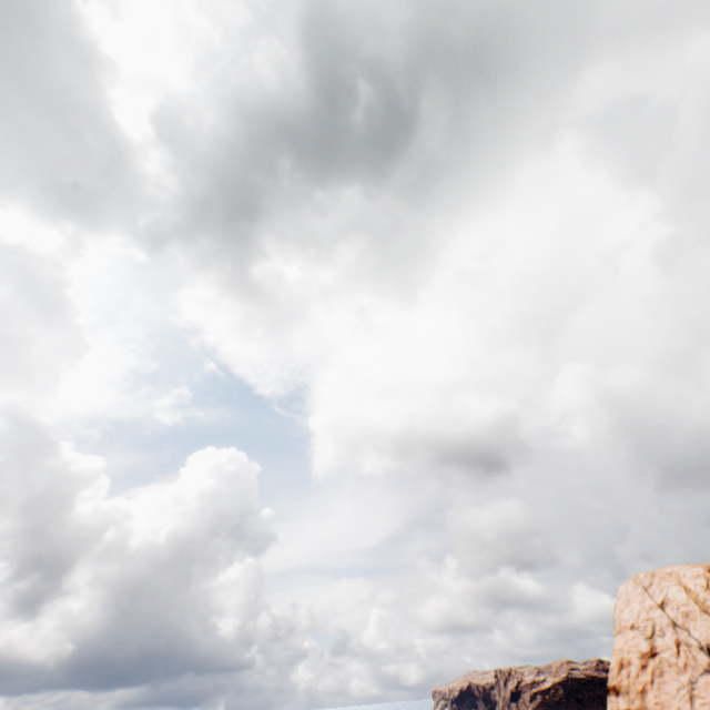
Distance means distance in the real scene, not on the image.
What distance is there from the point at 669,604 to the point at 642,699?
55.4ft

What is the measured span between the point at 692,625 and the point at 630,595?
499 inches

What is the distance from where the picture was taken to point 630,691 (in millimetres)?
64625

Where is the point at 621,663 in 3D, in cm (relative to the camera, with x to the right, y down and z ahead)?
(5101, 5907, 6788)

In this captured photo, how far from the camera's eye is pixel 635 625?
7056cm

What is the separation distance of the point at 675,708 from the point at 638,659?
7.81 meters

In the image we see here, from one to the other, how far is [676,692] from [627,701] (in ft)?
28.5

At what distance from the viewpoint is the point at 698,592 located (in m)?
62.4

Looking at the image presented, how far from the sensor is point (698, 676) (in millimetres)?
58500

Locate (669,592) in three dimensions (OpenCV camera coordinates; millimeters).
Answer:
(60742, 45958, 68562)

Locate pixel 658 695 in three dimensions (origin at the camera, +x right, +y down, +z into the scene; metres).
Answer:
(52.51, 58.85, 61.44)

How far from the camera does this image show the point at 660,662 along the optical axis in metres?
63.9

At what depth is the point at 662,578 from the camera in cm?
7131

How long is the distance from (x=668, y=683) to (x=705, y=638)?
10.3 m

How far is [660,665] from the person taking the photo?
63.8m

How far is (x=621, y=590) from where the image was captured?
76.8 meters

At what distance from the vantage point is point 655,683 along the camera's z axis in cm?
6269
